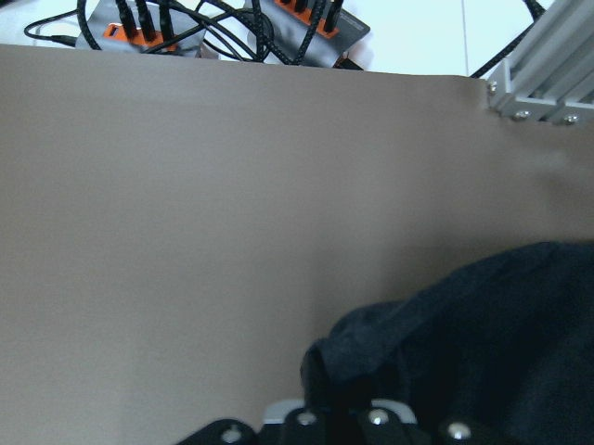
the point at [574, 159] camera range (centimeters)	27.7
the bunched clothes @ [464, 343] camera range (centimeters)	19.9
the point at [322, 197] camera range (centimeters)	25.9
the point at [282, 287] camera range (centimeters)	23.8
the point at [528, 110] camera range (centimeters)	28.1
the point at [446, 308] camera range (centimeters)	19.6
